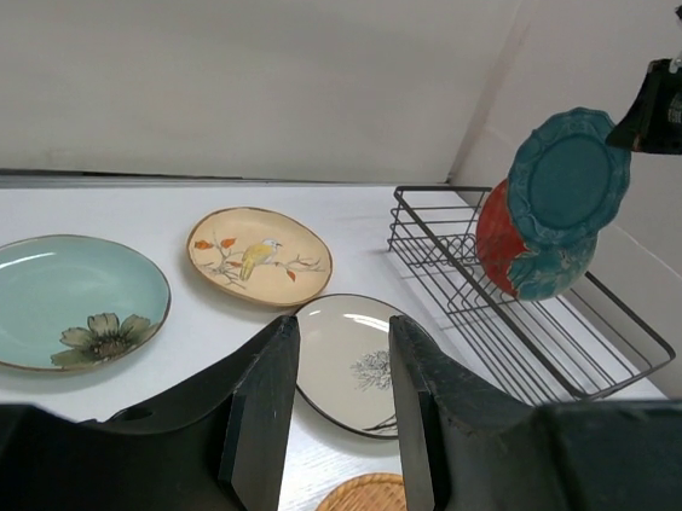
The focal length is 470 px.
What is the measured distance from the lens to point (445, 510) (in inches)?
2.51

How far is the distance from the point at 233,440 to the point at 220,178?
2.556 feet

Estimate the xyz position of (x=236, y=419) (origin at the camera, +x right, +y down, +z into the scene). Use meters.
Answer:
(-0.017, 0.027, 0.079)

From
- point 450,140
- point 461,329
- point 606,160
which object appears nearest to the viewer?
point 606,160

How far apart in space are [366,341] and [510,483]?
0.574m

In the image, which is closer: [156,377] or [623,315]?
[156,377]

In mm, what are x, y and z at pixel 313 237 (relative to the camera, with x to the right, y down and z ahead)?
(-40, -27, 716)

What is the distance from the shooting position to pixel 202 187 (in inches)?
29.99

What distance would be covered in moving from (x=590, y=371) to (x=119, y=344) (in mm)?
667

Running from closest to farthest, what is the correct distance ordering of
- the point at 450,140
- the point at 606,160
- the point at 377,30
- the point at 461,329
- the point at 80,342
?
the point at 80,342, the point at 606,160, the point at 461,329, the point at 377,30, the point at 450,140

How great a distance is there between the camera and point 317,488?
0.441 meters

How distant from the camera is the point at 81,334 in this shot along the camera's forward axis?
485mm

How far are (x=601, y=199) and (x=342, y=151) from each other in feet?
1.547

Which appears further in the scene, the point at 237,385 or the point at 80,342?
the point at 80,342

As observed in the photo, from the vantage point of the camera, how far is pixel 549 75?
896mm

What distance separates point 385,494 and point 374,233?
18.21 inches

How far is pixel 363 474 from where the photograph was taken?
0.468 m

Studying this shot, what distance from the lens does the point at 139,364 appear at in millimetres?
485

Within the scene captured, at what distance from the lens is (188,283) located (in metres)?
0.593

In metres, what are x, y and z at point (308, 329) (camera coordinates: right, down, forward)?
(-0.039, 0.091, 0.586)

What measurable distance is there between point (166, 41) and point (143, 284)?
13.02 inches

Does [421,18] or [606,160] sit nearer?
[606,160]

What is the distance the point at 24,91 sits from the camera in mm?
603
